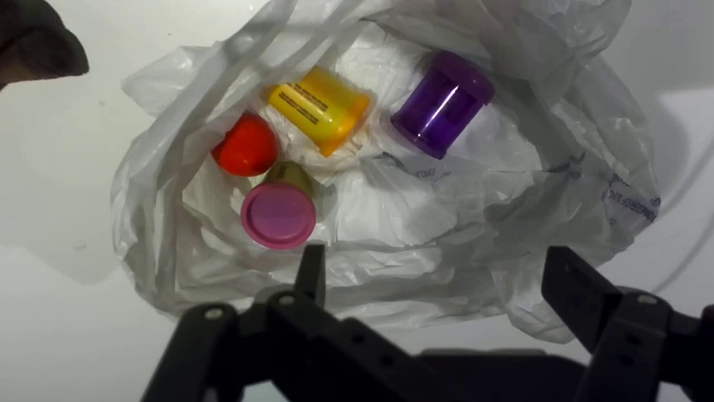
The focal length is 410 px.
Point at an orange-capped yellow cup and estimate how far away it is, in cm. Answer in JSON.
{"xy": [323, 106], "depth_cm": 25.4}
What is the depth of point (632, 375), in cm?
8.0
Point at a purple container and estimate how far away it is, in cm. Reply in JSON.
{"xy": [454, 91], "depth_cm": 25.7}
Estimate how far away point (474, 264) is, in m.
0.321
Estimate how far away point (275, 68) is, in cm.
20.8
